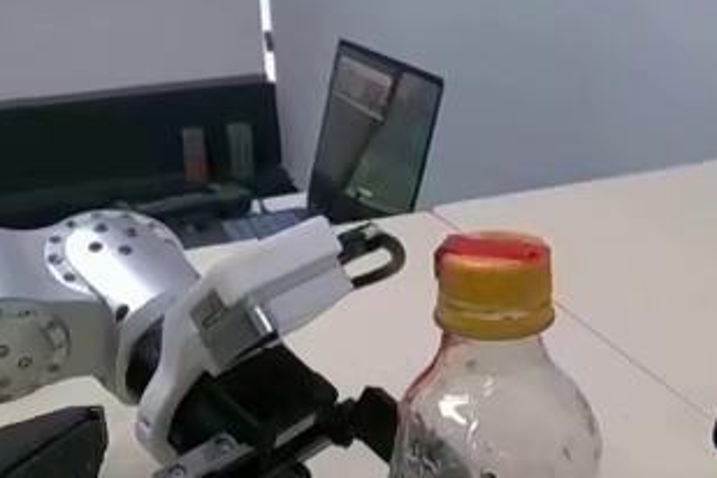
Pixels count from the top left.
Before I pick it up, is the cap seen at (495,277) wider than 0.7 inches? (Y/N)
Y

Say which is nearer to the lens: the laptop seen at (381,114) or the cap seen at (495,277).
The cap

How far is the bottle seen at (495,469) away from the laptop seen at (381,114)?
~28.9 inches

